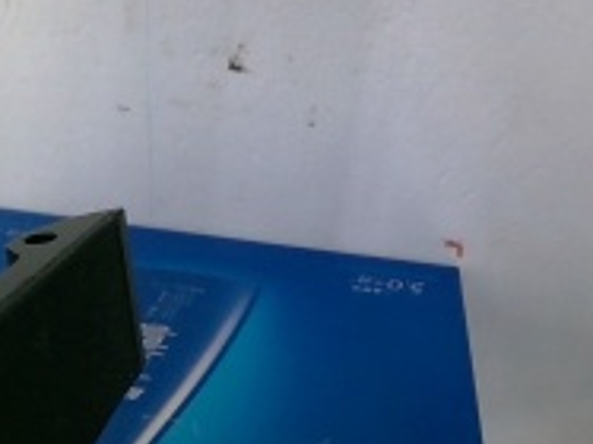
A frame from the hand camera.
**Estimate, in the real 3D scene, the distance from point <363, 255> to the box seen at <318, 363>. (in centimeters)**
Straight line: 9.9 cm.

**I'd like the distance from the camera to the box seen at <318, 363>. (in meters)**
0.259 m, roughly.

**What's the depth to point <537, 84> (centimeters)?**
Roughly 30.3 cm.

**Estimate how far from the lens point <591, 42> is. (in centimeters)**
Roughly 29.2 cm from the viewpoint.

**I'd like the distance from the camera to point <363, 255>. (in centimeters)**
I'd say 34.7 cm.

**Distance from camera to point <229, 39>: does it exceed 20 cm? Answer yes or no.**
yes

